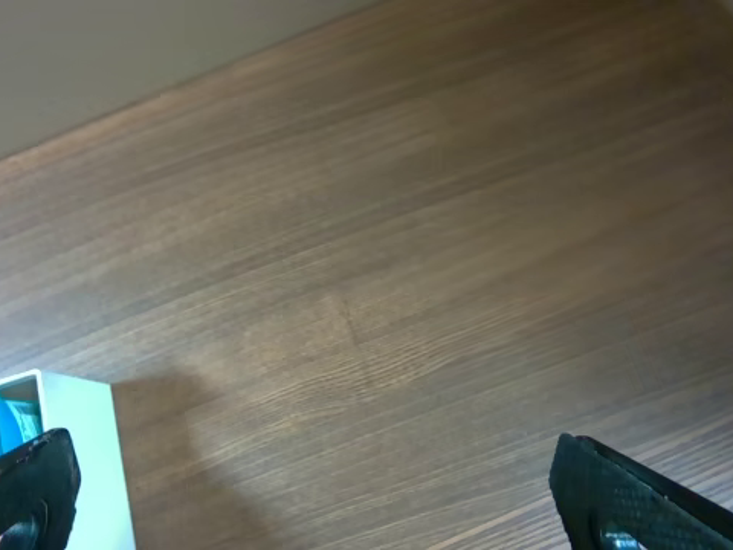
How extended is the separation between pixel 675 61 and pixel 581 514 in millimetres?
572

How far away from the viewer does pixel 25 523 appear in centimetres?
7.5

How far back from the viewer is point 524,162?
19.22 inches

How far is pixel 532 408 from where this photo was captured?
1.361ft

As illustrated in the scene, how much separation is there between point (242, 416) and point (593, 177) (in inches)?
15.28

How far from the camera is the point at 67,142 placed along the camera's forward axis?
20.09 inches

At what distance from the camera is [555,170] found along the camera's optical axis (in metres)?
0.485

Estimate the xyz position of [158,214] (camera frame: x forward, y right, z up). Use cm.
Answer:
(48.0, -20.9, 6.0)

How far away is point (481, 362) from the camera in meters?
0.427

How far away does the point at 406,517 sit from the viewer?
39.0 centimetres

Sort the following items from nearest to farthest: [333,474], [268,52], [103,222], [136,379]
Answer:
[333,474], [136,379], [103,222], [268,52]

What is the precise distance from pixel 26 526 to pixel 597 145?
1.728ft

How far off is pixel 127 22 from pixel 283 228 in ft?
0.783

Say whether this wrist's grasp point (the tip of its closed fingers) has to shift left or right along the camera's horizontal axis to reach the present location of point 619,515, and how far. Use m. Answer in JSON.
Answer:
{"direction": "right", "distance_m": 0.047}

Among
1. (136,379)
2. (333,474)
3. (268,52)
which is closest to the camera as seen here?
(333,474)

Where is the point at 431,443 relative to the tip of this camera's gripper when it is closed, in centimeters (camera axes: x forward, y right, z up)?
(31.2, 6.0, -10.2)

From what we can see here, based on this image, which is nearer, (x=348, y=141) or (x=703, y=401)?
(x=703, y=401)

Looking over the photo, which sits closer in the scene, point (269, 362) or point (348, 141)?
point (269, 362)

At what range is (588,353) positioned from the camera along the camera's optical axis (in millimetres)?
428

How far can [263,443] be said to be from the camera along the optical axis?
0.408 metres

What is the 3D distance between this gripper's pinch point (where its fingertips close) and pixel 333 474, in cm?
33.2

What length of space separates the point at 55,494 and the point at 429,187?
17.08 inches

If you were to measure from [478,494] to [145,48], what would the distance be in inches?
19.95

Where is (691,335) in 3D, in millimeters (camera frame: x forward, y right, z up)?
(432, 269, -50)

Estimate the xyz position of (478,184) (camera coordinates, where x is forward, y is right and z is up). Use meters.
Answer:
(0.482, 0.106, 0.087)

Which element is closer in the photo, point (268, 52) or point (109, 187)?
point (109, 187)

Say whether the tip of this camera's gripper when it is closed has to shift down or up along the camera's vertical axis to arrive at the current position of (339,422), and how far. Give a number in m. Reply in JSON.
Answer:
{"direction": "down", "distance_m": 0.088}
